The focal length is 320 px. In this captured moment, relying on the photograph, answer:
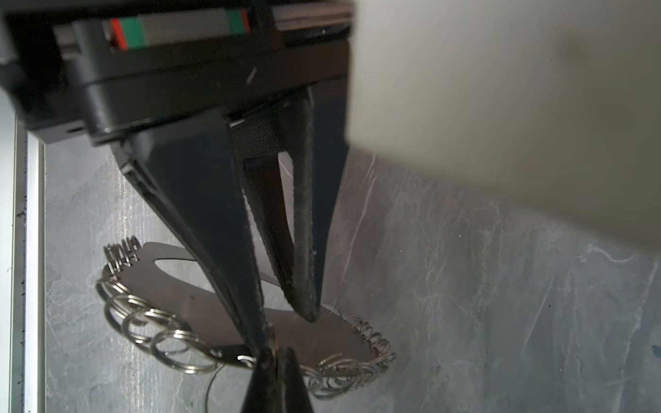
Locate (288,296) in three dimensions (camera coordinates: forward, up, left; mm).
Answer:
(128, -33, 18)

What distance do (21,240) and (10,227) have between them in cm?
1.3

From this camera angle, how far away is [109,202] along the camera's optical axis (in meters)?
0.23

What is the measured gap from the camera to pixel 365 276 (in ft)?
0.86

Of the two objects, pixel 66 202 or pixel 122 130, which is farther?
pixel 66 202

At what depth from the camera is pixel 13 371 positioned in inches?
7.76

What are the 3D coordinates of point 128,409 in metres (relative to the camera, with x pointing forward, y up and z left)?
(0.210, -0.131, 0.139)

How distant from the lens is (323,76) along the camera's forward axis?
8.6 centimetres

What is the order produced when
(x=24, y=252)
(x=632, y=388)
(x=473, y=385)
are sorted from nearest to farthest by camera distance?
(x=24, y=252) < (x=473, y=385) < (x=632, y=388)

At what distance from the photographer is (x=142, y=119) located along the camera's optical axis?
0.186ft

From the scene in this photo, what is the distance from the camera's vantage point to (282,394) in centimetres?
7.6

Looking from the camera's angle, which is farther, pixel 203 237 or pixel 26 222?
pixel 26 222

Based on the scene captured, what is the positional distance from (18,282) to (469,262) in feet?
1.14

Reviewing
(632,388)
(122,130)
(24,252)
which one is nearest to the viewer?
(122,130)

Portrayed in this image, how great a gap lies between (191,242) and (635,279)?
0.37 metres

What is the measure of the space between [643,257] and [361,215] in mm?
241

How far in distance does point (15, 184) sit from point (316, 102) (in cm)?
27.4

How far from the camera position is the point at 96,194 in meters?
0.22

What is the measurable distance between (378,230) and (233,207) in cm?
20.4

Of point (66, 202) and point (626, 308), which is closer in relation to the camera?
point (66, 202)

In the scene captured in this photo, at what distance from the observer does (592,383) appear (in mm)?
291

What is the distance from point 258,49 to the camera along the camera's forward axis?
7.3cm

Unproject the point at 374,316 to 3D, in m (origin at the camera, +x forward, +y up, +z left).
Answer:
(0.260, -0.077, -0.031)
